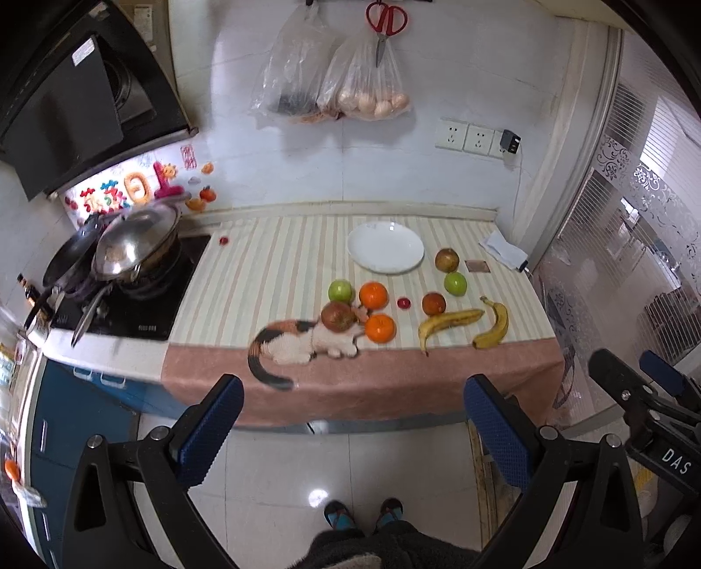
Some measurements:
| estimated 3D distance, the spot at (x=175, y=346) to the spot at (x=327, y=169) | 25.2 inches |
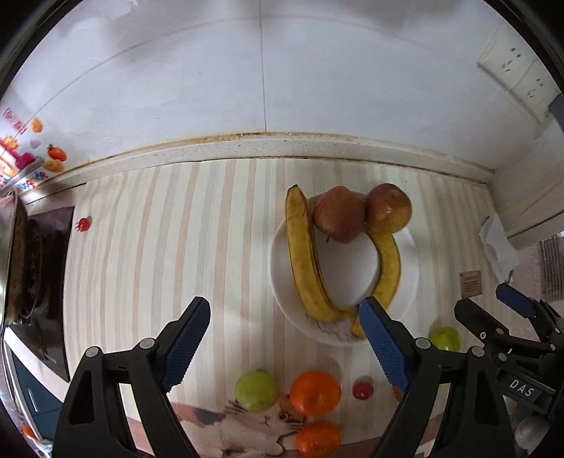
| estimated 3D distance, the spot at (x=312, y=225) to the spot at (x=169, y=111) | 9.5 inches |
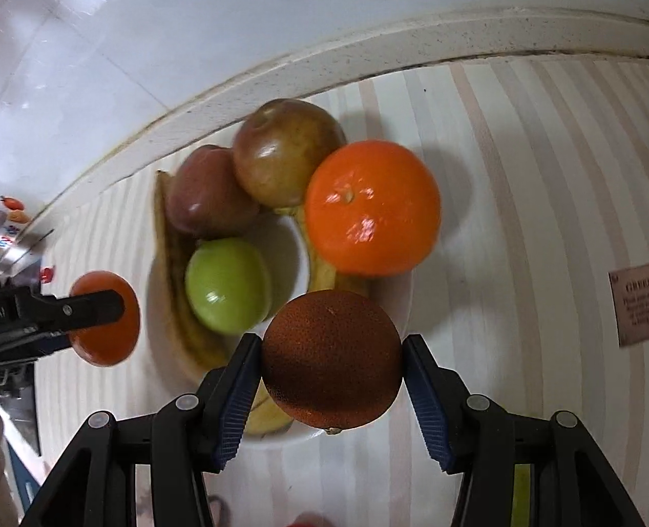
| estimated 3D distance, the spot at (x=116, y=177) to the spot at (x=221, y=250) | 12.5 inches |
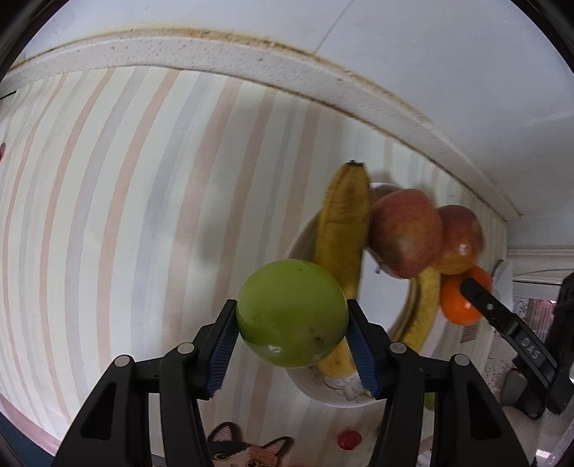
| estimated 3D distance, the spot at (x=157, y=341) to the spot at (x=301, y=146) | 7.6 inches |
